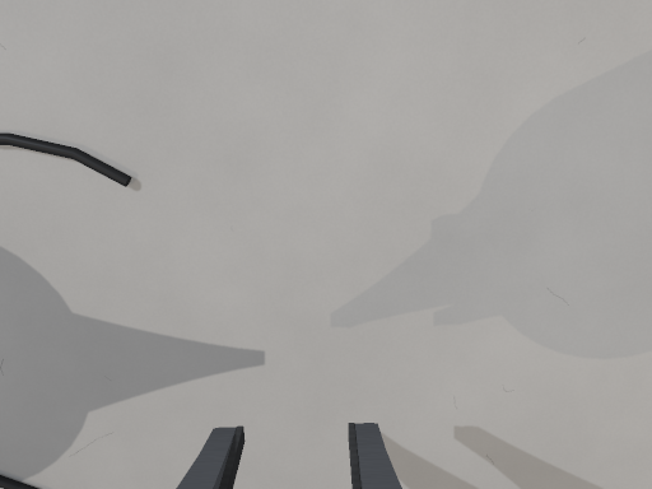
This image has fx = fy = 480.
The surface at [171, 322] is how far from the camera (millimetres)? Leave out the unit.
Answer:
163
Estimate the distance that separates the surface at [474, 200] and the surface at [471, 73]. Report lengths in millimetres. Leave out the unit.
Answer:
38
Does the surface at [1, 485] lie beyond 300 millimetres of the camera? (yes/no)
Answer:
No.
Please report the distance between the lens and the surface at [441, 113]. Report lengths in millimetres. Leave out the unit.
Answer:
143
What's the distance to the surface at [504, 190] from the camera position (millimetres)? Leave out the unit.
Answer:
149
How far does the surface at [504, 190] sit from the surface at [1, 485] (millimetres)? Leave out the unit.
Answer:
208
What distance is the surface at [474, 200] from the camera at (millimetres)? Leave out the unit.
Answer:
150
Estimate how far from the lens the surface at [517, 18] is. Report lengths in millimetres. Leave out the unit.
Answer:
136
